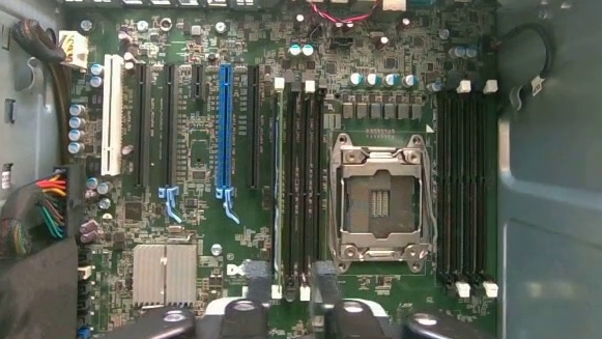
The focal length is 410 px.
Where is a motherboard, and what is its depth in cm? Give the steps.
Pixel: (289, 139)
Endpoints: (86, 171), (495, 164)
Size in pixels = √((495 - 86)² + (171 - 164)²) = 409 px
Real size ≈ 30.9 cm
Distance from the camera = focal length × real size / size in pixels = 410 × 30.9 / 409 = 31.0 cm
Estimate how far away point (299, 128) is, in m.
0.308
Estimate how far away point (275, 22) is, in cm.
31.3
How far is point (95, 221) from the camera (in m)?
0.302
